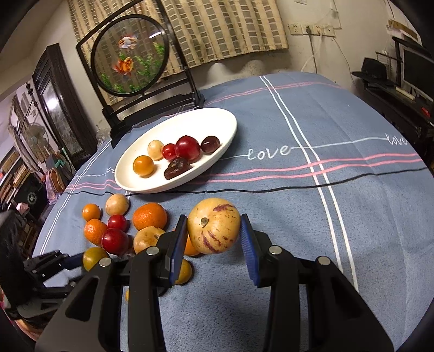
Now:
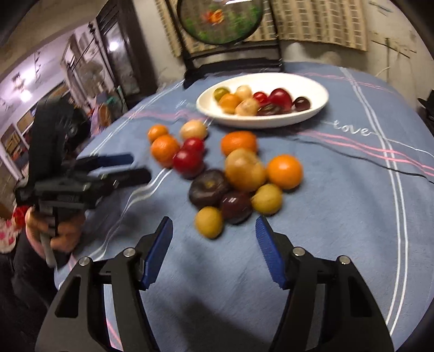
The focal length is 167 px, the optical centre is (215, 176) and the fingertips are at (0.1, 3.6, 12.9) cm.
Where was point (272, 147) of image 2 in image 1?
[180, 209]
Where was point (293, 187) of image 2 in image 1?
[198, 253]
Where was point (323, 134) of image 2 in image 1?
[234, 173]
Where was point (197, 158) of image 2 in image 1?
[119, 237]
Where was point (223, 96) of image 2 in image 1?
[135, 161]
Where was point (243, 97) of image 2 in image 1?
[155, 154]
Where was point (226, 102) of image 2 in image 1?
[137, 167]
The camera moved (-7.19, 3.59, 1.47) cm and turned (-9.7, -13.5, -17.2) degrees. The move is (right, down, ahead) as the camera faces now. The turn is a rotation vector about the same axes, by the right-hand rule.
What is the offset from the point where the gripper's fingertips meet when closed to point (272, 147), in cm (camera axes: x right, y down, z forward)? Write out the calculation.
Same point in image 1: (180, 209)
Lens distortion: small
Without the rotation = (180, 209) rotated by (9.7, 13.5, 17.2) degrees = (216, 175)
Disparity in x = 216 − 272 = -56 px
Pixels from centre = 216 − 215 = 1 px
Depth = (focal length × move right − pixels from centre × move ahead) ÷ disparity = (167 × (-7.19) − 1 × 1.47) ÷ (-56) = (-1200.73 − 1.47) ÷ (-56) = -1202.2 ÷ (-56) = 21.5 cm
Right of the camera ≈ 7.7 cm
Down from the camera ≈ -4.0 cm
Offset = (right, down, depth) − fingertips = (7.7, -4.0, 21.5) − (0.1, 3.6, 12.9) = (7.6, -7.6, 8.6) cm
Would closing now pinch that exact spot? no
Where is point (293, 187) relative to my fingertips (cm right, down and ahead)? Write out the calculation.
Same point in image 1: (198, 253)
Lens distortion: too large to triangulate
Estimated depth ≈ 14.9 cm
Right of the camera ≈ 7.6 cm
Down from the camera ≈ 1.0 cm
Offset = (right, down, depth) − fingertips = (7.6, 1.0, 14.9) − (0.1, 3.6, 12.9) = (7.5, -2.6, 2.0) cm
Would closing now pinch that exact spot? no
